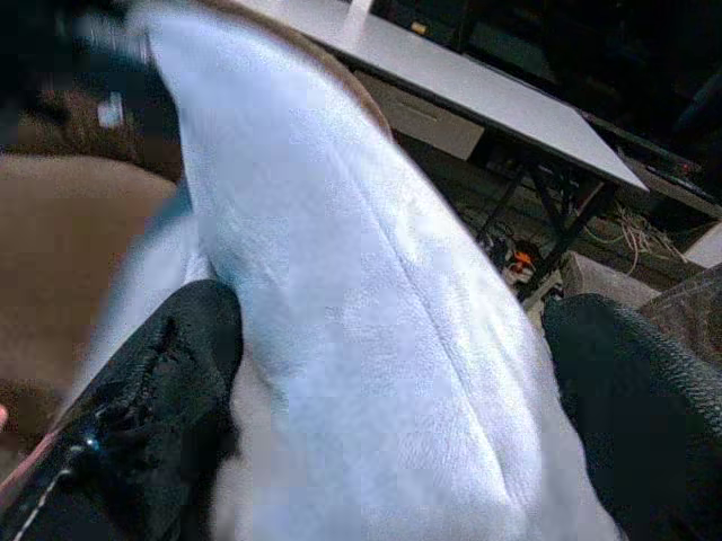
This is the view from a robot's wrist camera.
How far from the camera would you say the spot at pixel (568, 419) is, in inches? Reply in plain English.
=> Measured from the camera, the spot at pixel (568, 419) is 3.2 inches away.
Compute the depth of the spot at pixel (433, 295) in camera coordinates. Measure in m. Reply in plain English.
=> The spot at pixel (433, 295) is at a depth of 0.078 meters.
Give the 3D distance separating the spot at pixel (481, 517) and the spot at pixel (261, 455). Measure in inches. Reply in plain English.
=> From the spot at pixel (481, 517) to the spot at pixel (261, 455) it is 1.3 inches.
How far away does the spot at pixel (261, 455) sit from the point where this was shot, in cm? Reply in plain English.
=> The z-distance from the camera to the spot at pixel (261, 455) is 7.3 centimeters.
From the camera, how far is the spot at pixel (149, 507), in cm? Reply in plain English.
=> Along the camera's viewing axis, the spot at pixel (149, 507) is 6.1 centimeters out.
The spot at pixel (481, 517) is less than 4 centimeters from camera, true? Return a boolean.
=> false
